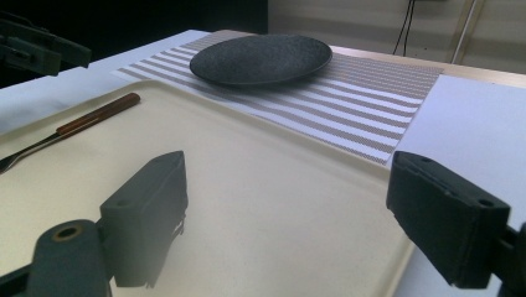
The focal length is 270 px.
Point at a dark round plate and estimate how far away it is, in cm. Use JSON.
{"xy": [262, 58], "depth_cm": 42.5}
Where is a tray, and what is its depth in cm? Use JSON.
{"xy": [294, 233], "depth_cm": 17.5}
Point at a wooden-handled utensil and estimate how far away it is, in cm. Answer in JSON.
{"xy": [128, 100], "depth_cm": 33.4}
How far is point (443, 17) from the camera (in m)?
1.19
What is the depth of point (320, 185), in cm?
20.7
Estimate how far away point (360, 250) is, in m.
0.16
